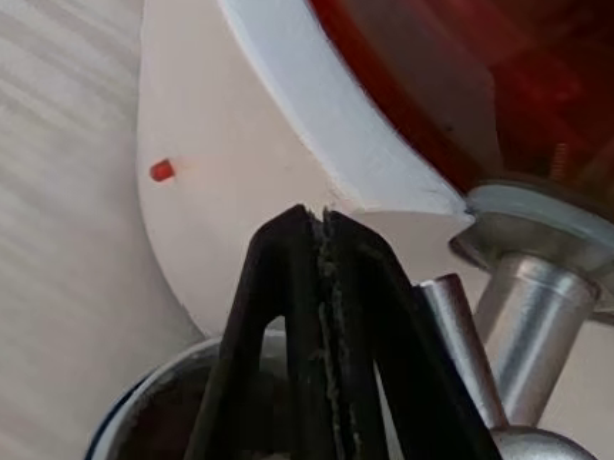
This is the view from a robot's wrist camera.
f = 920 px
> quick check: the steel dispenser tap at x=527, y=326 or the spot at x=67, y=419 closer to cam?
the steel dispenser tap at x=527, y=326
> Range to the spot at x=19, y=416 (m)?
0.339 m
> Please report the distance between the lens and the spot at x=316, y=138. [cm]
13.9 cm
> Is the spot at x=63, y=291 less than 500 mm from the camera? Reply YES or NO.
YES
